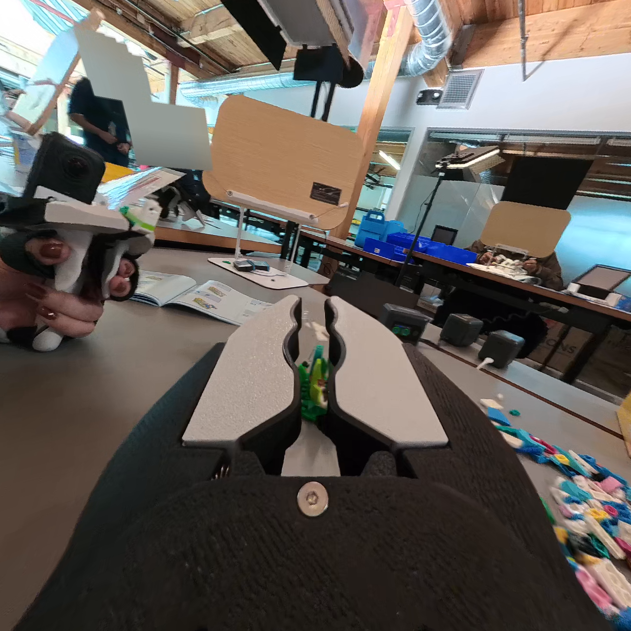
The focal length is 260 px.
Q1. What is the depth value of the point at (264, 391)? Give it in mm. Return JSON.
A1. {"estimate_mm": 76}

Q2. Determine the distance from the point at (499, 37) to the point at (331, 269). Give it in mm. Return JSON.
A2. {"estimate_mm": 3187}

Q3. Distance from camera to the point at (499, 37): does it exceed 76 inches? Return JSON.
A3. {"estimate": true}

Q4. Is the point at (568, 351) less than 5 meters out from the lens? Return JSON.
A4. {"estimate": true}

